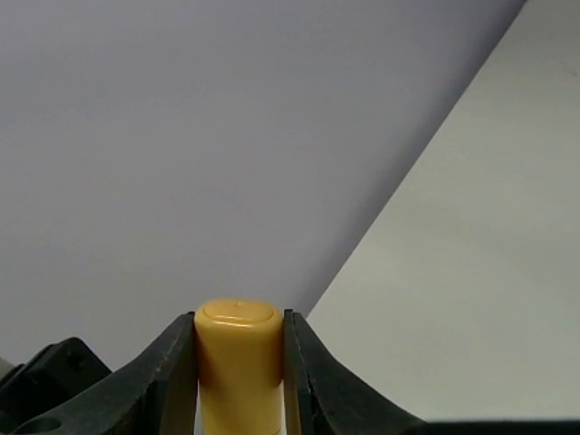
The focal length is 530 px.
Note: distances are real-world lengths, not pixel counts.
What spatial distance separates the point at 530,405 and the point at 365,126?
0.352m

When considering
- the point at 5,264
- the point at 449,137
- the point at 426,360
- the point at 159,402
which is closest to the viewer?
the point at 159,402

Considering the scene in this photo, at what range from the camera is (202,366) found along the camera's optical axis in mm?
140

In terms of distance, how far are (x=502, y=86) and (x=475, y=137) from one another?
0.068 metres

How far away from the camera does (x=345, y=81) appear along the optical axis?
0.598m

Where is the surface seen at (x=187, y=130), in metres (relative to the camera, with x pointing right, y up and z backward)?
(-0.106, 0.089, -0.543)

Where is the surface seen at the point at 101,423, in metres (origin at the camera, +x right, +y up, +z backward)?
(-0.027, -0.030, -0.072)

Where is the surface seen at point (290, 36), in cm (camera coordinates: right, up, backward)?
(-0.1, 18.7, -55.9)

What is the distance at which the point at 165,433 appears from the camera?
85 mm

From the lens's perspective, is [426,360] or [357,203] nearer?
[426,360]

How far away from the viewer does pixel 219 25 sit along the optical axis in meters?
0.528

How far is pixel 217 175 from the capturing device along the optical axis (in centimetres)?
56.8

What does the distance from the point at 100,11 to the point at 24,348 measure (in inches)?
13.70

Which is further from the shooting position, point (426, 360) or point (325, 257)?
point (325, 257)

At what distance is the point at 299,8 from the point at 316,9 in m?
0.020

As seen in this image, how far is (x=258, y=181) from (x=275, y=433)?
45.0 centimetres

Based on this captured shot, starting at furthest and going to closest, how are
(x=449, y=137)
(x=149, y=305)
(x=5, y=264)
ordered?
(x=449, y=137) → (x=149, y=305) → (x=5, y=264)

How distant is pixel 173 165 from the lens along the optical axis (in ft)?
1.791

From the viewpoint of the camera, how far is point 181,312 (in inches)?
23.36

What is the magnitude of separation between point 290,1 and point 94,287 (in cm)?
35.9

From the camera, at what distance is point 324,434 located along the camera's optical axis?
0.069m

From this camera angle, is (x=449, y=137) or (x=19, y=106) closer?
(x=19, y=106)

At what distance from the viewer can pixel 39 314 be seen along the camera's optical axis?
1.742 feet
